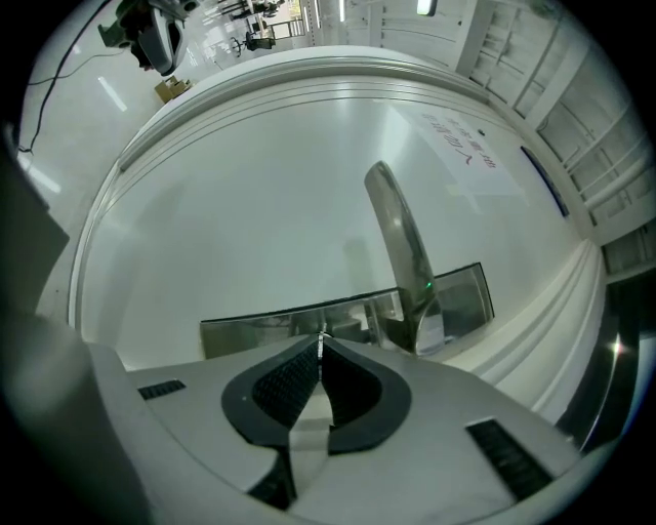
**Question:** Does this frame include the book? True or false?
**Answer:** false

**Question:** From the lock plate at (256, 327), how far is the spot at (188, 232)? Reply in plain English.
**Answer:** It's about 6.6 inches.

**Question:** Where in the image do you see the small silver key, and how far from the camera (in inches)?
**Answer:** I can't answer that: there isn't a small silver key in the photo.

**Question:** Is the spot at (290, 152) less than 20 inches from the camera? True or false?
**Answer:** true

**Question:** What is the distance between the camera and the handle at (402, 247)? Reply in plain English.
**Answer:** Approximately 3.6 inches.

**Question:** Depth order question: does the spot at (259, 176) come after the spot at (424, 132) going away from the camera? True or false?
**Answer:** false

